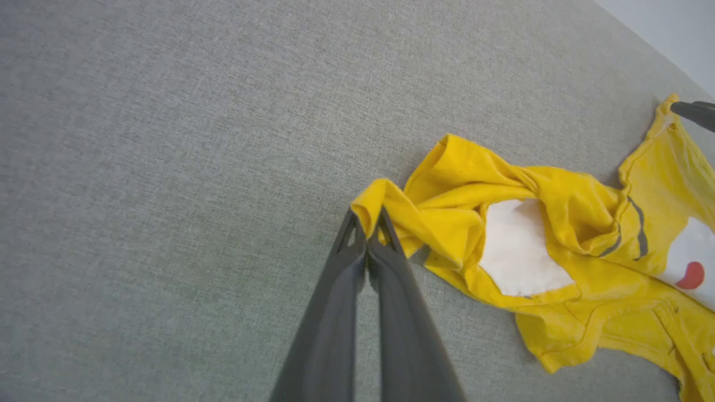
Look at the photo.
Roughly how far is pixel (470, 372) from the garment at (559, 183) in the actual scene?
Answer: 11.8 cm.
Find the distance between the garment at (559, 183) and the camera.
Answer: 15.2 cm.
I need the actual distance from pixel (317, 144) to pixel (477, 121), not the on-screen one.
Answer: 11.0 cm.
Along the viewing direction, how far away is pixel (477, 121)?
Answer: 18.1 cm.
Find the distance between pixel (140, 56) and pixel (389, 19).
Answer: 14.7 cm.
Estimate how far pixel (600, 122) lies from pixel (624, 151) in the physical scene.
Answer: 3.3 cm.
What distance is pixel (624, 151) from the camera at?
Answer: 22.2 cm.
